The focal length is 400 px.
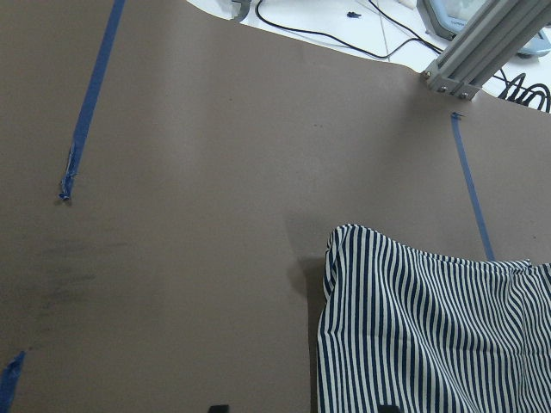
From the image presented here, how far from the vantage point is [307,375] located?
0.297 metres

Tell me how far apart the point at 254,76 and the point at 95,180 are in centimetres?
19.9

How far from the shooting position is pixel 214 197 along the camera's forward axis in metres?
0.340

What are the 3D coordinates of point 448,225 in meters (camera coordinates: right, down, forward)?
(0.177, 0.018, 0.412)

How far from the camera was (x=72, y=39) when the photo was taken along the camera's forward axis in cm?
36.7

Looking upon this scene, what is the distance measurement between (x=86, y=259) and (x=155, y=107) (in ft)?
0.497

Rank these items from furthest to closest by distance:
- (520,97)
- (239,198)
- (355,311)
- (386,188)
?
(520,97) > (386,188) > (239,198) > (355,311)

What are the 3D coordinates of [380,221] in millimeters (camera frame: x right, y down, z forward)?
(101, 12, 388)

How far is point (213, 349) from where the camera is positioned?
11.13 inches

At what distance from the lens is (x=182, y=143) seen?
1.161 ft

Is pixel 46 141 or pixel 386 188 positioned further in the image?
pixel 386 188

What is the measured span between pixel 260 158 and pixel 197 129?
0.063 meters

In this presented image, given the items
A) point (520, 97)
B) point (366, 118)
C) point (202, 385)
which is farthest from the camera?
point (520, 97)

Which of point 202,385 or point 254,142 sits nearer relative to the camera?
point 202,385

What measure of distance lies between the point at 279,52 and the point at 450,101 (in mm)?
230

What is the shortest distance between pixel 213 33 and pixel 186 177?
7.38 inches

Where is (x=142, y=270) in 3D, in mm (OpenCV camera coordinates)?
(-97, 45, 292)

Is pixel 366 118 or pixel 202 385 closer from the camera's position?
pixel 202 385

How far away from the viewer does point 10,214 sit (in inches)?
11.05

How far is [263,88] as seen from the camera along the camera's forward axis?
1.367 feet

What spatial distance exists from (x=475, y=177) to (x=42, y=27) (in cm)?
47.0

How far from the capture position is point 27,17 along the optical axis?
36.3 centimetres

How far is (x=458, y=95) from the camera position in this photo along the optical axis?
0.507 m
